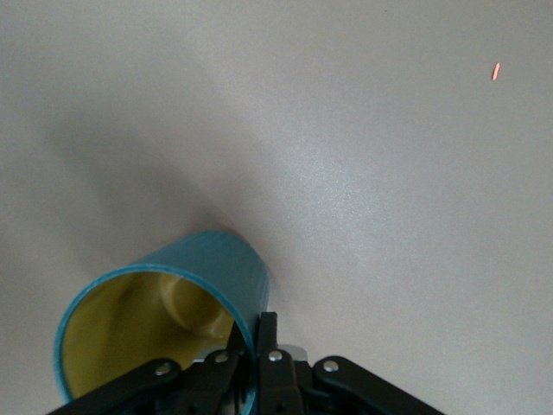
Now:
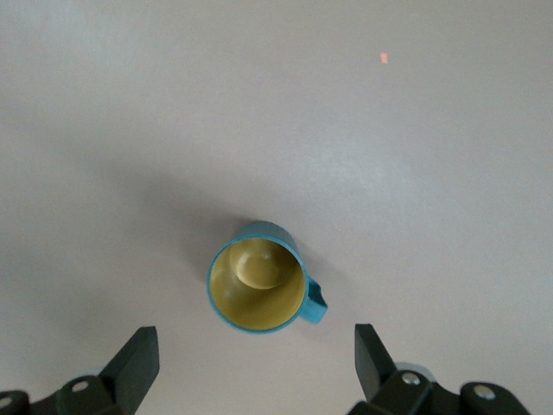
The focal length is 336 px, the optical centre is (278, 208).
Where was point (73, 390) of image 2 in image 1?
on the gripper
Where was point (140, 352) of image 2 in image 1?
on the gripper
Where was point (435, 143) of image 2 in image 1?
[509, 216]
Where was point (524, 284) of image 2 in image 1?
out of view
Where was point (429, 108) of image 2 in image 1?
[523, 167]
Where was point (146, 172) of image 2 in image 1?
[86, 78]
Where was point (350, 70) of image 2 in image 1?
[446, 66]
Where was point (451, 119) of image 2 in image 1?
[542, 194]
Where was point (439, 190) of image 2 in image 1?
[486, 280]
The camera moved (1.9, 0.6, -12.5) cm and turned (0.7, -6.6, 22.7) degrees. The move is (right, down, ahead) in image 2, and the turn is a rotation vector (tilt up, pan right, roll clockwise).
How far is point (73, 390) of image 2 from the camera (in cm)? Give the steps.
Same point in image 1: it moves with the camera, so can't triangulate
Depth by eye ≈ 10.1 cm
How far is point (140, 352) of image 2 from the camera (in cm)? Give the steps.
Same point in image 1: it moves with the camera, so can't triangulate
Depth by eye ≈ 13.0 cm
